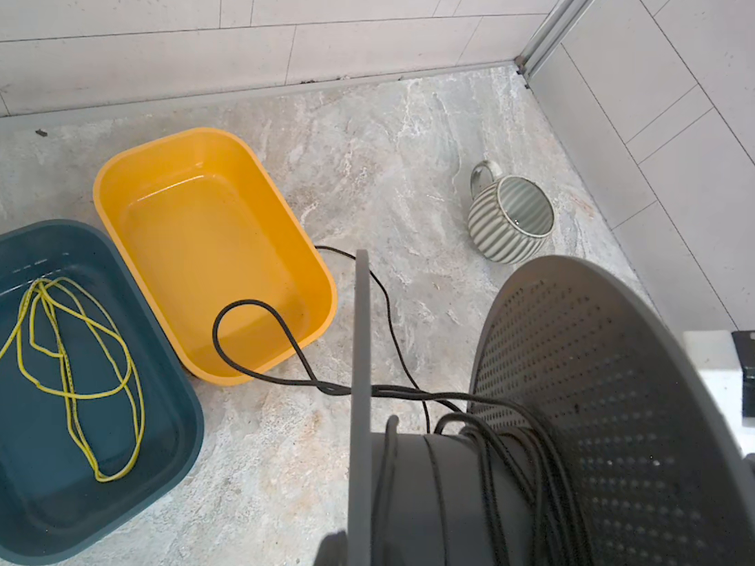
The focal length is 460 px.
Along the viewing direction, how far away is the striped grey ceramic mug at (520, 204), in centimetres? about 61.1 cm
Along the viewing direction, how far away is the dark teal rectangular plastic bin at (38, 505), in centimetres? about 38.1 cm
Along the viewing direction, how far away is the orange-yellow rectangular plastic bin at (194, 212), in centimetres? about 51.5 cm
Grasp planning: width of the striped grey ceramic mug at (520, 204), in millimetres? about 102 mm
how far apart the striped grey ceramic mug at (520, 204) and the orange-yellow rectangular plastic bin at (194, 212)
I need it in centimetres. about 41.2 cm
